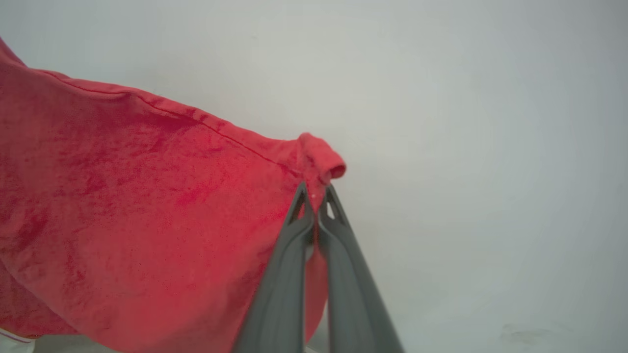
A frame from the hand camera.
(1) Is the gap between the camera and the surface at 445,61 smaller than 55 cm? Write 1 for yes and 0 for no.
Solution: 1
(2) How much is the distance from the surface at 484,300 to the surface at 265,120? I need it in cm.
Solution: The straight-line distance between the surface at 484,300 and the surface at 265,120 is 44.0 cm.
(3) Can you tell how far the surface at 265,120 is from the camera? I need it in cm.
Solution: The distance between the lens and the surface at 265,120 is 32.7 cm.
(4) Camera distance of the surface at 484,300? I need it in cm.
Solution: Looking through the camera, the surface at 484,300 is about 37.4 cm away.
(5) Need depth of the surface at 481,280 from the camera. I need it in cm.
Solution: The distance between the lens and the surface at 481,280 is 35.6 cm.
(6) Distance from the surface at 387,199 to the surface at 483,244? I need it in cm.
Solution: Between the surface at 483,244 and the surface at 387,199, the distance is 14.2 cm.
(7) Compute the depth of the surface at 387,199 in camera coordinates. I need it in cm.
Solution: The surface at 387,199 is at a depth of 33.6 cm.
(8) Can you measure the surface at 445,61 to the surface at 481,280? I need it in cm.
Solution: Between the surface at 445,61 and the surface at 481,280, the distance is 32.4 cm.
